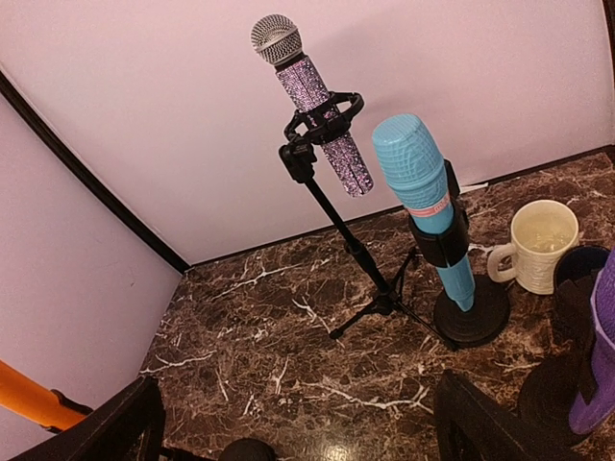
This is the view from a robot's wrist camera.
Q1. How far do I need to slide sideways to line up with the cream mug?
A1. right by 32.9 centimeters

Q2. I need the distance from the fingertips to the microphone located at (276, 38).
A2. 31.3 centimeters

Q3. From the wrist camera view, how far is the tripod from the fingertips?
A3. 24.7 centimeters

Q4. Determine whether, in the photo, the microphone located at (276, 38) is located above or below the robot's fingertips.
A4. above

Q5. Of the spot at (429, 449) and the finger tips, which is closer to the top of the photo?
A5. the finger tips

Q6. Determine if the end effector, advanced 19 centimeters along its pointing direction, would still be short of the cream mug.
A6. yes

